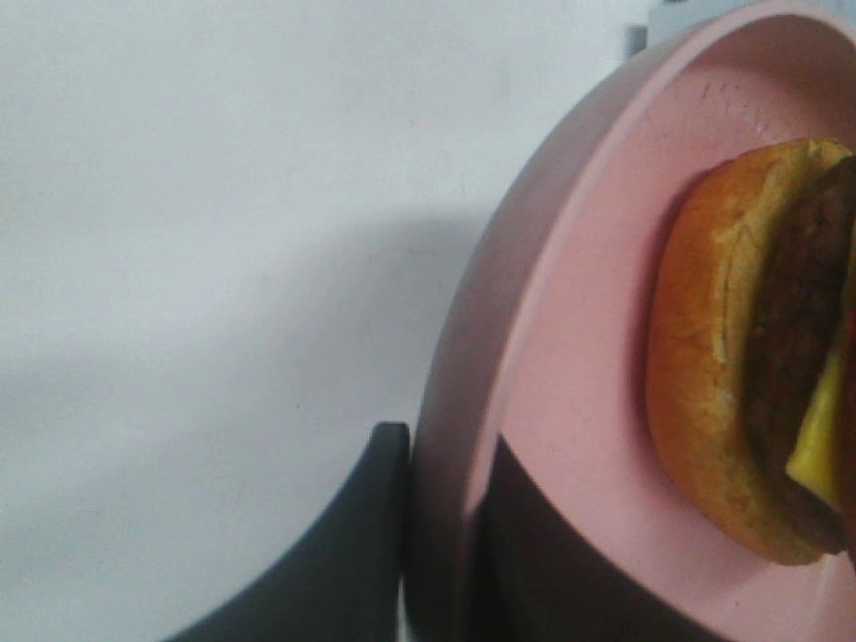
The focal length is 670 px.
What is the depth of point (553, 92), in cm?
35.8
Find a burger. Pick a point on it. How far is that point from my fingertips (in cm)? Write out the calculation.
Where the fingertips would meet: at (428, 469), depth: about 12.0 cm
Burger: at (722, 361), depth: about 13.6 cm
Ahead = object depth - fingertip depth = 13.6 - 12.0 = 1.6 cm
Right of the fingertips: about 5.9 cm
Down from the fingertips: about -1.8 cm
Straight-line distance = sqrt(ahead^2 + right^2 + down^2) = sqrt(1.6^2 + 5.9^2 + (-1.8)^2) = 6.4 cm
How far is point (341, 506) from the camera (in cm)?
8.7
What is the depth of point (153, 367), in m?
0.249
